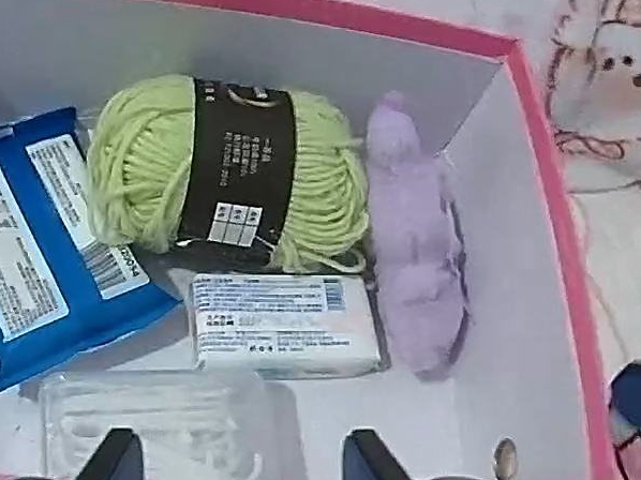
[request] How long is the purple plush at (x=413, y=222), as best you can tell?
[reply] 118 mm
